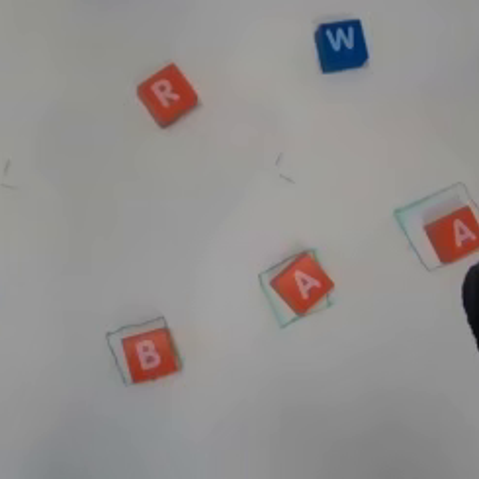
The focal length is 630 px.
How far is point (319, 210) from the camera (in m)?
0.439
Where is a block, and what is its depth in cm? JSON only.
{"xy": [339, 36], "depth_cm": 43.4}
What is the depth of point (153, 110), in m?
0.424
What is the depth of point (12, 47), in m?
0.432
